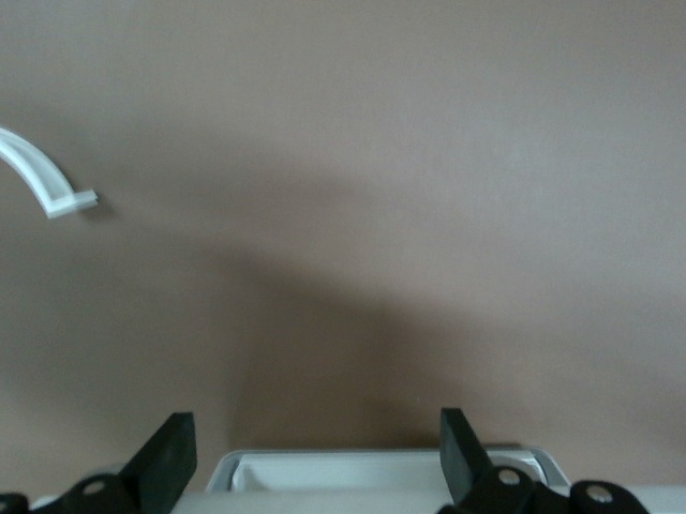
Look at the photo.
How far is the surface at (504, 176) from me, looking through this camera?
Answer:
0.314 meters
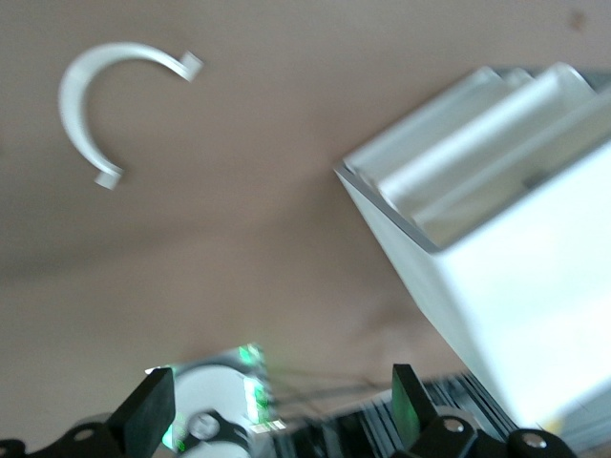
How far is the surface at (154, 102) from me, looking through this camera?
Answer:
0.460 meters
